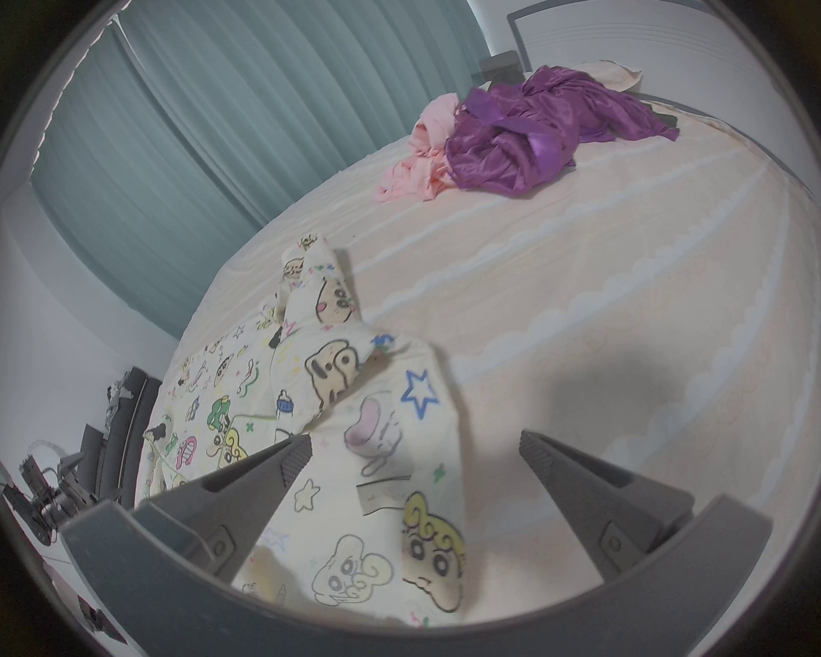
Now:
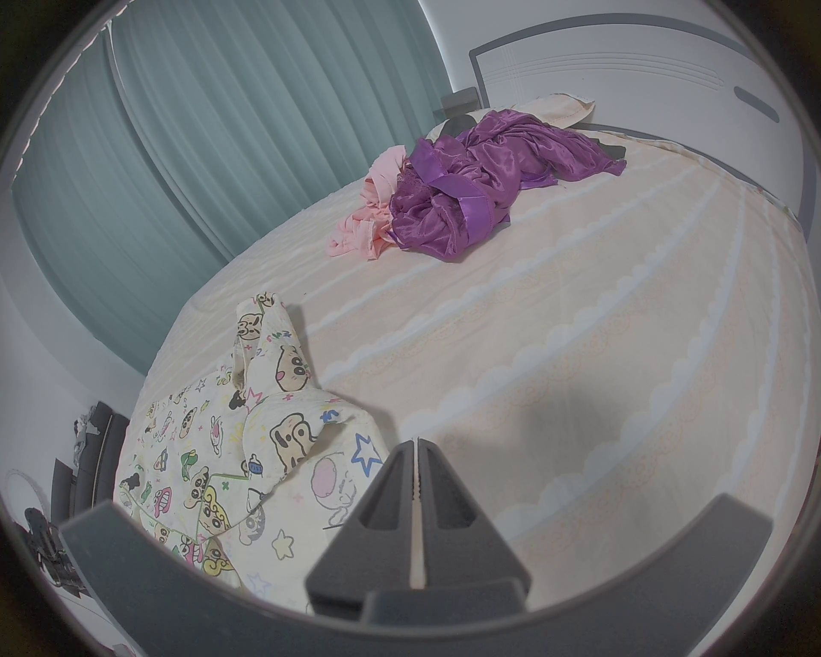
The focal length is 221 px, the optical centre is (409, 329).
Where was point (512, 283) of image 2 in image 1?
[588, 218]
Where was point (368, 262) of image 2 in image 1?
[424, 202]
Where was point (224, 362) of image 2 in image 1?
[266, 303]
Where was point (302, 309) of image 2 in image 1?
[348, 252]
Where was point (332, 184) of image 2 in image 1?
[368, 147]
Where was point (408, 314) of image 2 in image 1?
[478, 243]
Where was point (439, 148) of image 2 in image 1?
[496, 94]
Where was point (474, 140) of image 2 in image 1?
[530, 91]
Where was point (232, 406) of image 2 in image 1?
[273, 345]
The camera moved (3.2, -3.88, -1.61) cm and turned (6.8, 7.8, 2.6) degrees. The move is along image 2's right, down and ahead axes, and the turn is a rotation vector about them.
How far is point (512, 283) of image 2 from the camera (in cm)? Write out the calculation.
Match in image 1: (588, 218)
Lens distortion: too large to triangulate
Depth ≈ 18.2 cm
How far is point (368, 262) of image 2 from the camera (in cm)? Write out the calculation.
Match in image 1: (424, 202)
Lens distortion: too large to triangulate
Depth ≈ 29.5 cm
